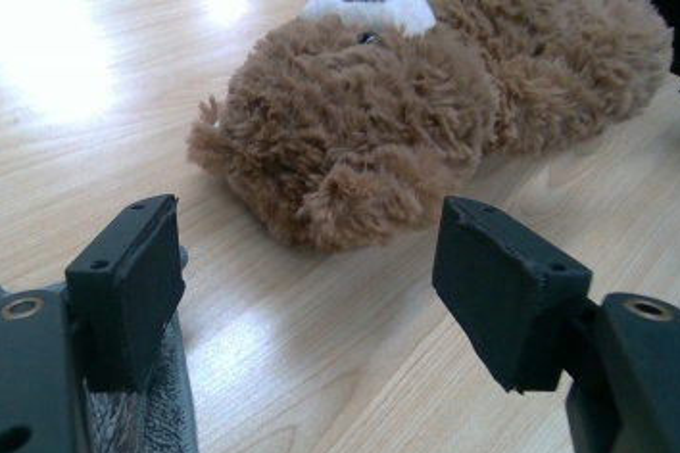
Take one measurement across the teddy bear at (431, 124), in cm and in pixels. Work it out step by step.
Physical size: about 23.0 cm
Opposite edges: (190, 134), (630, 116)
Size in pixels = sqrt((630 - 190)^2 + (134 - 116)^2) = 440 px
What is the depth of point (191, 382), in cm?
18.7
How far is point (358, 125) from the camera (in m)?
0.168
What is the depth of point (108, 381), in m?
0.076
